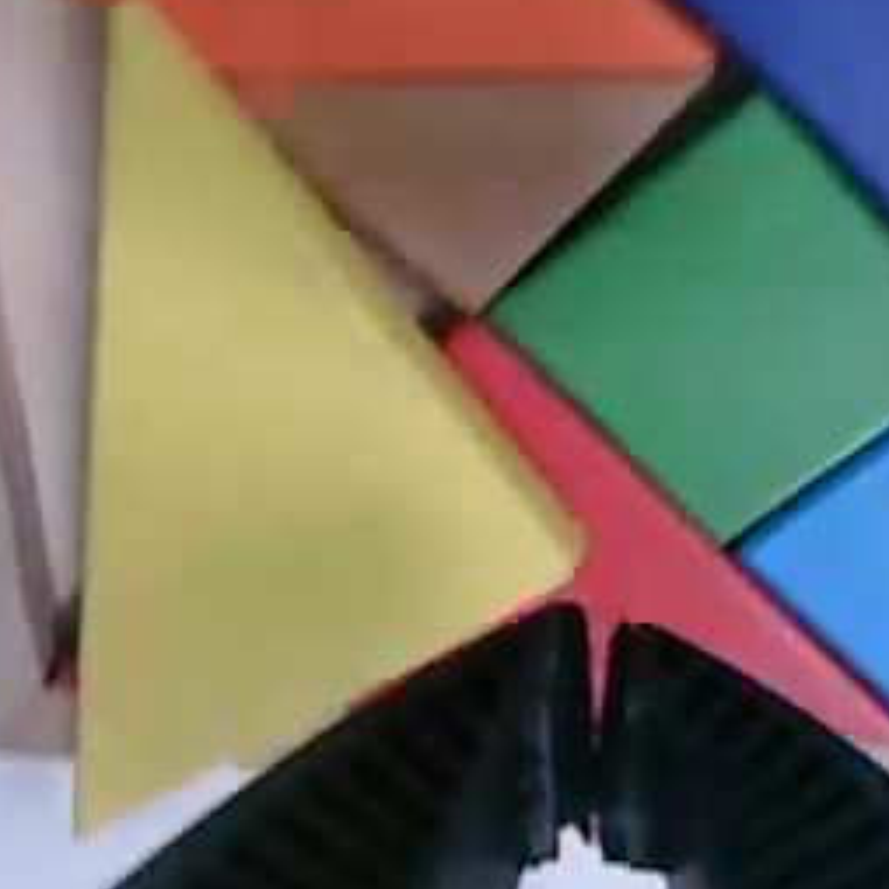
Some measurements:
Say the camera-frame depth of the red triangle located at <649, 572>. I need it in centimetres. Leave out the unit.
16.8
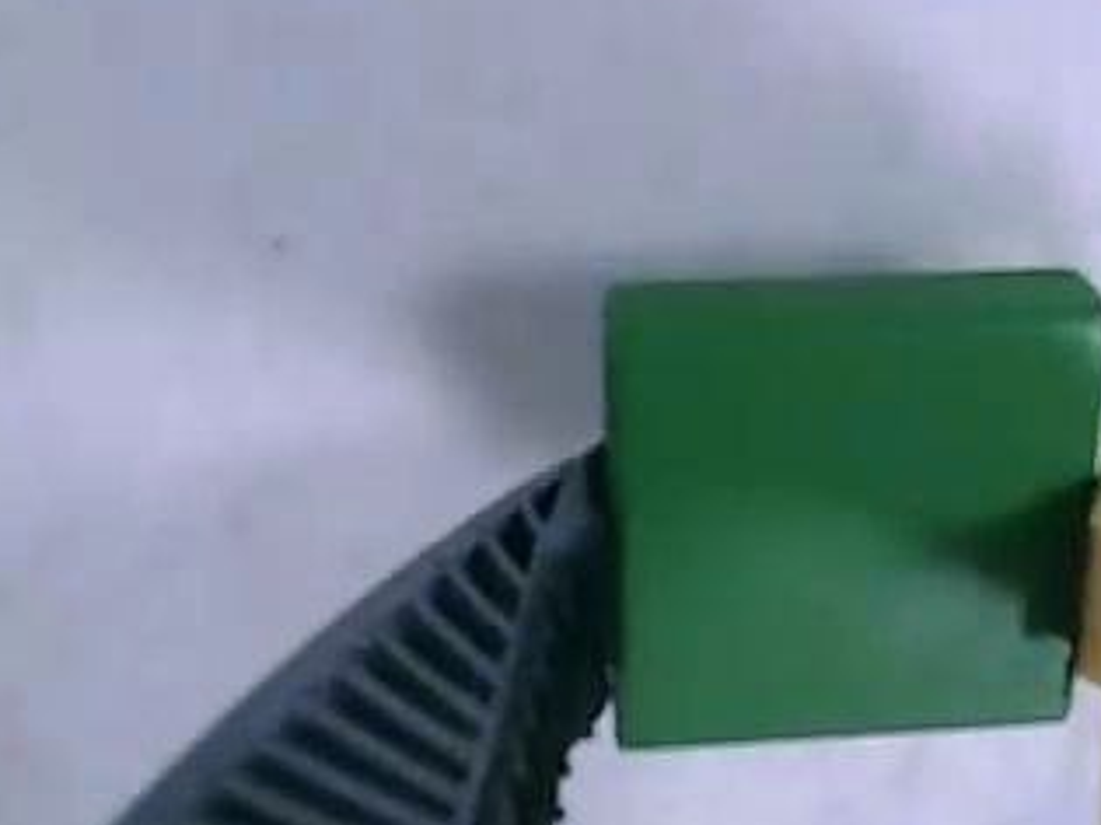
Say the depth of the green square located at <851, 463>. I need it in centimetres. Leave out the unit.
11.6
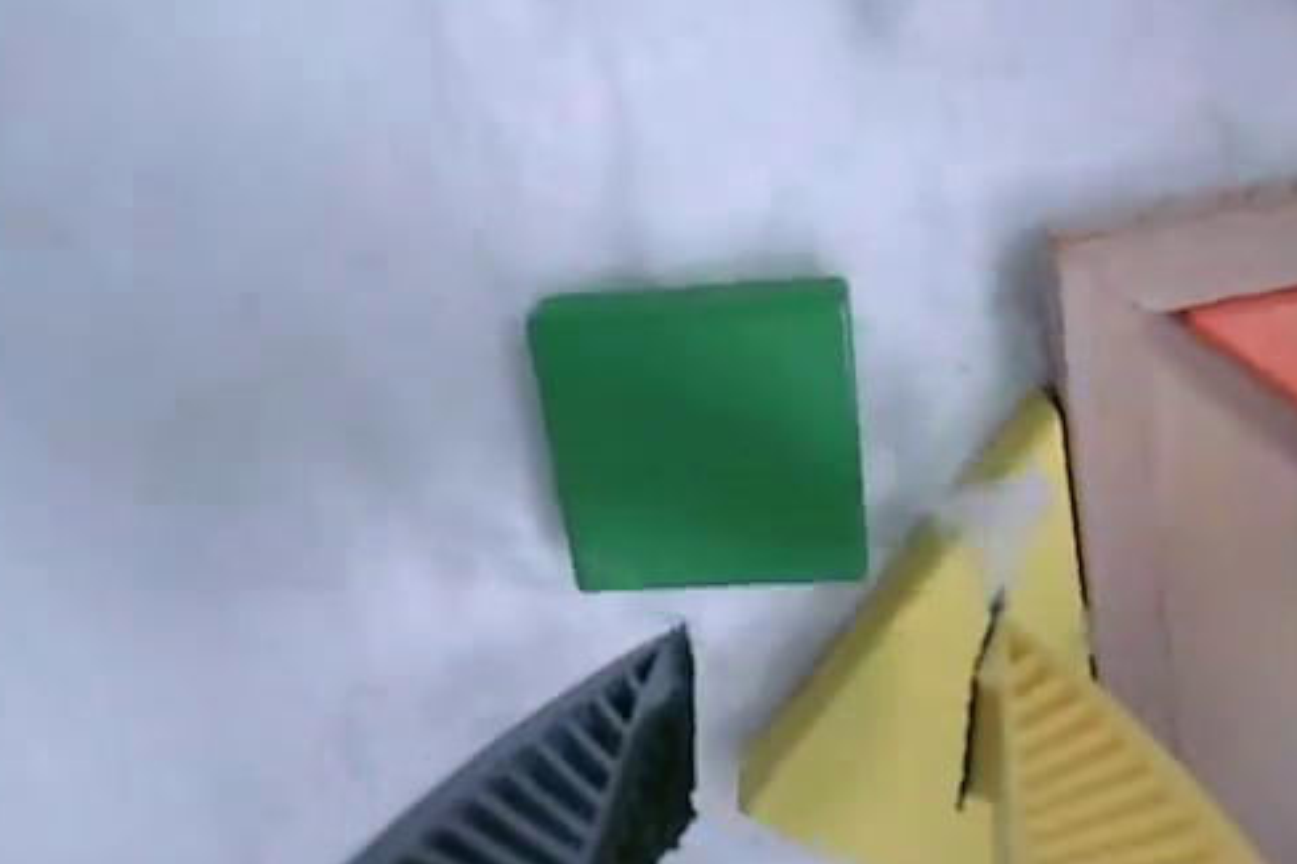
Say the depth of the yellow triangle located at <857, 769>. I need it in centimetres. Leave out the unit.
16.0
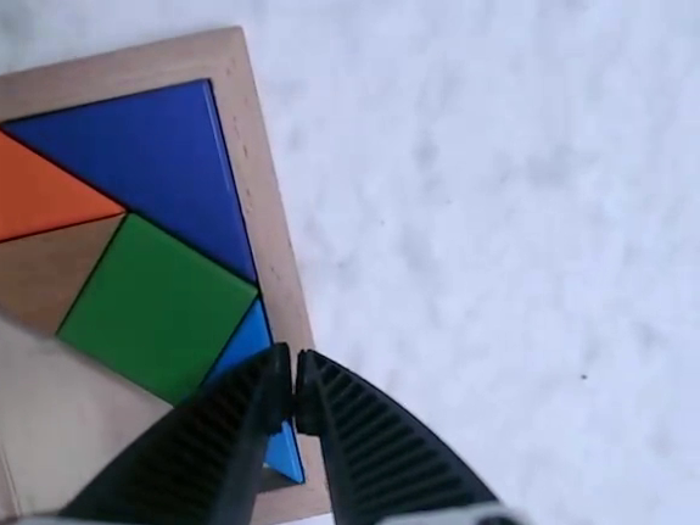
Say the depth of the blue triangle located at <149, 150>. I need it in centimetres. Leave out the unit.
13.2
